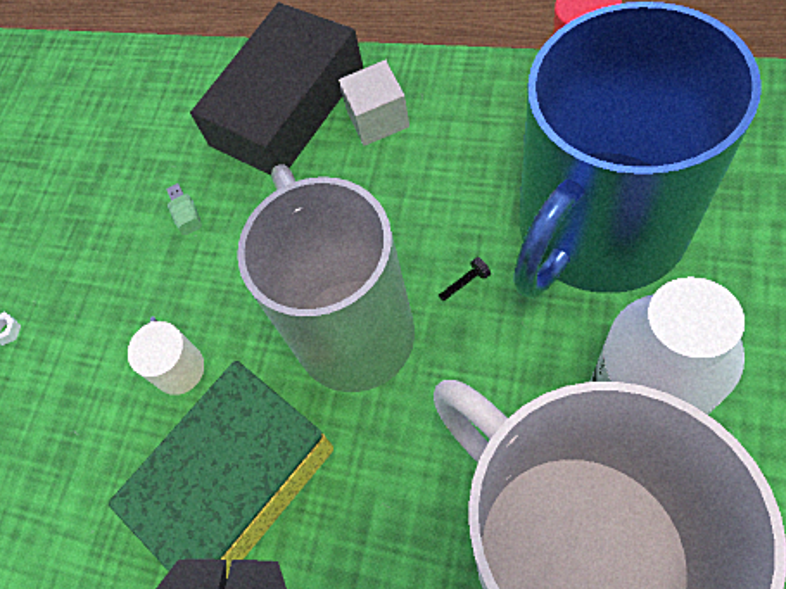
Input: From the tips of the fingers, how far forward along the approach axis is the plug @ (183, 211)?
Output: 33.9 cm.
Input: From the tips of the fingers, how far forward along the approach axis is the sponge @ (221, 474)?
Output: 20.9 cm.
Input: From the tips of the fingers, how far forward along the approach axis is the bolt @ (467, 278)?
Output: 28.1 cm.
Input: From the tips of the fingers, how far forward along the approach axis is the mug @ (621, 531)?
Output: 19.0 cm.
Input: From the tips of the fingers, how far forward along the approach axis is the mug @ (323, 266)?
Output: 27.9 cm.
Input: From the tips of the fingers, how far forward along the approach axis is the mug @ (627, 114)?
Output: 29.4 cm.
